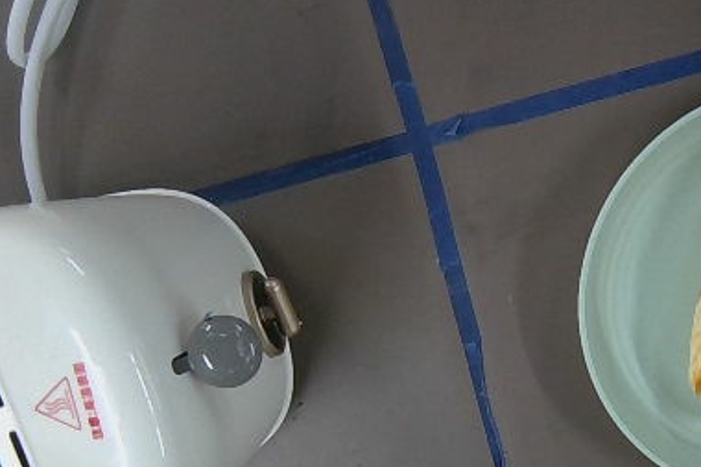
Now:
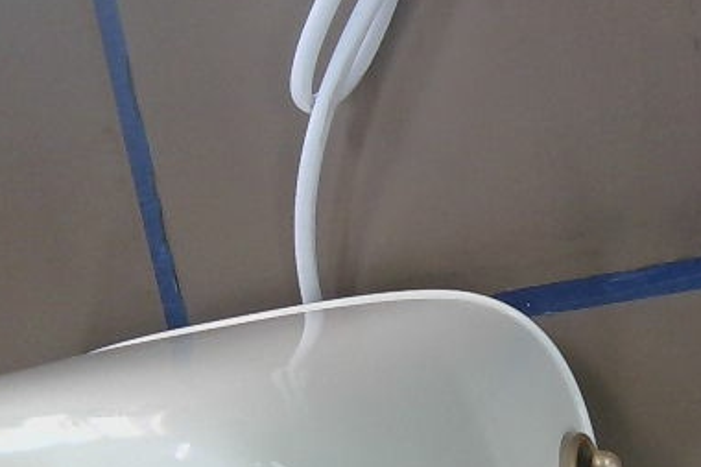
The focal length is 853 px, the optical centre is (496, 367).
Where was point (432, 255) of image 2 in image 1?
[134, 169]
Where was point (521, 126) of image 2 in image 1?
[188, 72]
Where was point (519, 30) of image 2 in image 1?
[178, 5]
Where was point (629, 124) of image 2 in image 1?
[264, 68]
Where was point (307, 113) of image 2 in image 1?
[22, 68]
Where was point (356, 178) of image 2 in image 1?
[67, 116]
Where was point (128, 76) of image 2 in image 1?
out of view
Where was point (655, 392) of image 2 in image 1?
[308, 249]
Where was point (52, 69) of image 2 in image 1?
out of view
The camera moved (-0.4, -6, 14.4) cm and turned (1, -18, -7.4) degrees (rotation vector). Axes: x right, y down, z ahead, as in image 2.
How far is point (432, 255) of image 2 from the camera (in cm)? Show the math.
Match in image 1: (134, 169)
Lens distortion: small
With the camera's turn undone = (134, 169) rotated by (-1, 18, 7.4) degrees = (446, 173)
Parallax in y = 173 - 255 = -82 px
Pixels from centre = 173 - 367 = -194 px
Depth = (focal length * move down - pixels from centre * move ahead) / parallax = (853 * (-6) - (-194) * 14.4) / (-82) = (-5118 - (-2793.6)) / (-82) = -2324.4 / (-82) = 28.3 cm
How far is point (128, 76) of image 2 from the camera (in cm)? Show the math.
Match in image 1: out of view, so can't triangulate
Estimated depth ~ 31.6 cm
